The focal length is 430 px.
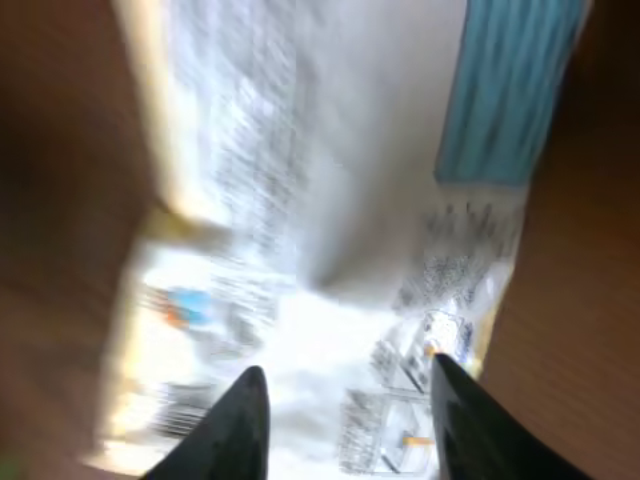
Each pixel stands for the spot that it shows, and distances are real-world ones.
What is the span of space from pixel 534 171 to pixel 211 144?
0.352 ft

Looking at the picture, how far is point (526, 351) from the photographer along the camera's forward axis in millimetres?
155

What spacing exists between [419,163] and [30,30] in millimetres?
139

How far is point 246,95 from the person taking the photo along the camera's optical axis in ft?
0.470

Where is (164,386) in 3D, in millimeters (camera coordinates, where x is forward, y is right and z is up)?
(188, -67, -63)

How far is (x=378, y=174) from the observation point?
14.4cm

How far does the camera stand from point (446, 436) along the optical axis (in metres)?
0.080

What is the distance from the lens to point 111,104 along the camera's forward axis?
152 millimetres

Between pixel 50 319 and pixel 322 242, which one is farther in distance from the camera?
pixel 50 319

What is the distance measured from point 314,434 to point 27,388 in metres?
0.134

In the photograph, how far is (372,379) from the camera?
0.169 metres

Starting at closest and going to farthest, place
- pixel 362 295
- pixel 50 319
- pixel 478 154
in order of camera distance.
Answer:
pixel 478 154 < pixel 362 295 < pixel 50 319

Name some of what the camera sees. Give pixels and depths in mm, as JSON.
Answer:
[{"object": "bag", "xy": [312, 200], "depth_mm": 151}]

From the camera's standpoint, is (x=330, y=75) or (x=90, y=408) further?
(x=90, y=408)

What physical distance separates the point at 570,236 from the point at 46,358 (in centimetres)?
21.8

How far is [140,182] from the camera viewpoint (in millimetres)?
159

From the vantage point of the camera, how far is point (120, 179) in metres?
0.160

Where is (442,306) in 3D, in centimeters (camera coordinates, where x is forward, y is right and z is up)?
(15.5, 4.4, -2.4)
